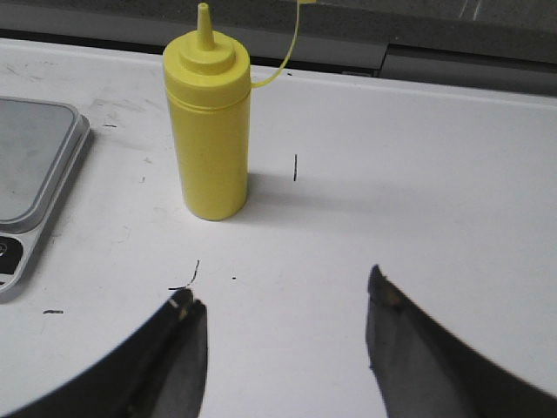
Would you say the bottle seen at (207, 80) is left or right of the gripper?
left
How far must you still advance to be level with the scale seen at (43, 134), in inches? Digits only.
12.1
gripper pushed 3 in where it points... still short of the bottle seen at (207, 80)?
yes
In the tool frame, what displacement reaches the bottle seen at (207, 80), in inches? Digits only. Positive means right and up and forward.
(-2.0, 1.7, 7.8)
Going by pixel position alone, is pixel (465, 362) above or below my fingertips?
below
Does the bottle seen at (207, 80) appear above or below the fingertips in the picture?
above
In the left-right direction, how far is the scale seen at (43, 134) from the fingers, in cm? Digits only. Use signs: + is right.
-22.6
